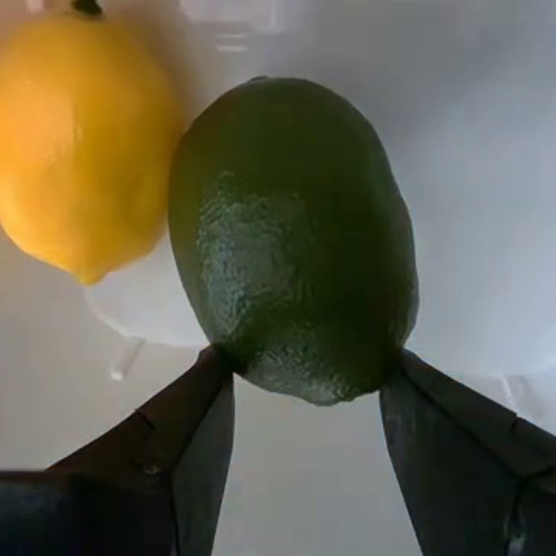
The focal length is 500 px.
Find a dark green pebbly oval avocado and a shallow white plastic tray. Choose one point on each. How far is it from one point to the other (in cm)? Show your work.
Dark green pebbly oval avocado: at (292, 238), depth ≈ 8.4 cm
Shallow white plastic tray: at (549, 107), depth ≈ 13.2 cm
Offset across the image ≈ 8.3 cm
Depth offset = 13.2 - 8.4 = 4.8 cm
Total distance = sqrt(offset across the image^2 + depth offset^2) = sqrt(8.3^2 + 4.8^2) = 9.6 cm
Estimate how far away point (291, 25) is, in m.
0.13
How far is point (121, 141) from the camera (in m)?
0.11
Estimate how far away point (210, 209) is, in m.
0.09
